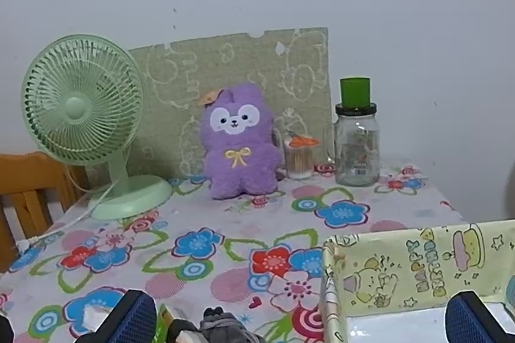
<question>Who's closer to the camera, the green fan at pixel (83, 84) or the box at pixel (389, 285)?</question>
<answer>the box</answer>
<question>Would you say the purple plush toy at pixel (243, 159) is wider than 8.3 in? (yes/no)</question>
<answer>no</answer>
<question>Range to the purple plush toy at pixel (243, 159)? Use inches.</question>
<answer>approximately 25.2 in</answer>
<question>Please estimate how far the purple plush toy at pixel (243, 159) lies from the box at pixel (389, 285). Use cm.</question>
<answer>approximately 38.9 cm</answer>
